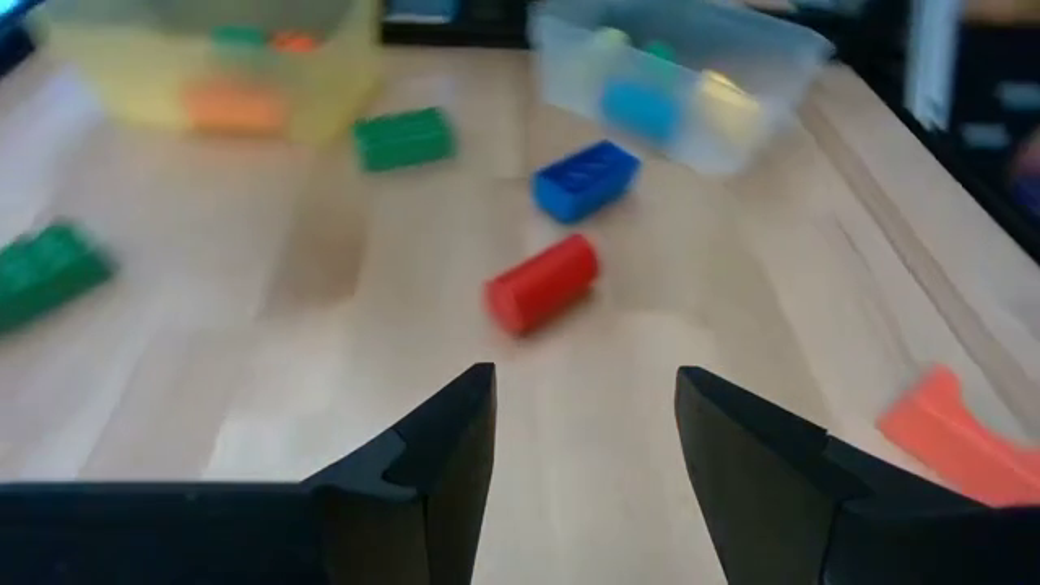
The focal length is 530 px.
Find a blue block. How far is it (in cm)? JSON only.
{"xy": [587, 179], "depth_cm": 32.2}
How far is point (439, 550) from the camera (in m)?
0.067
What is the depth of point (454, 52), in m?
0.460
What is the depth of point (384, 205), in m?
0.325
